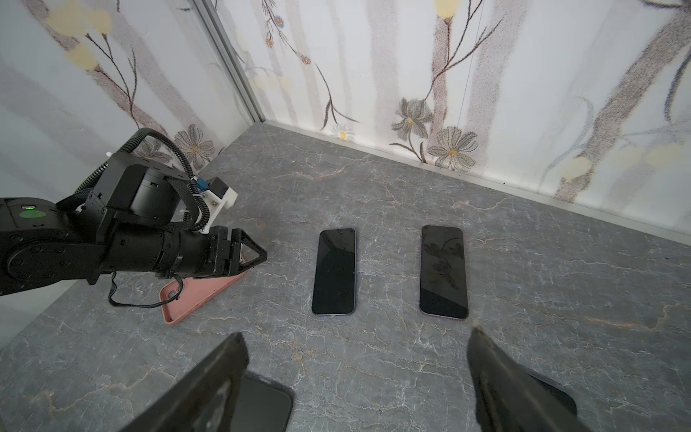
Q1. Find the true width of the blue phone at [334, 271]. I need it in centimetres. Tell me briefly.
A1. Edge to edge, the blue phone at [334, 271] spans 7.0 centimetres.

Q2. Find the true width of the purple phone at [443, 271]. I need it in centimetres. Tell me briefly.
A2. Edge to edge, the purple phone at [443, 271] spans 7.0 centimetres.

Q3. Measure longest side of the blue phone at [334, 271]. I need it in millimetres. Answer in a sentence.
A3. The longest side of the blue phone at [334, 271] is approximately 143 millimetres.

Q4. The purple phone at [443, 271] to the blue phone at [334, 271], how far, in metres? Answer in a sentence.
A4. As the crow flies, the purple phone at [443, 271] to the blue phone at [334, 271] is 0.180 metres.

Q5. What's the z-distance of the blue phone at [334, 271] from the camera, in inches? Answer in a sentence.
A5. The distance between the lens and the blue phone at [334, 271] is 16.5 inches.

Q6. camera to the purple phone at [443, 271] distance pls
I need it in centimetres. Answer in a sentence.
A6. In camera coordinates, the purple phone at [443, 271] has a depth of 39.3 centimetres.

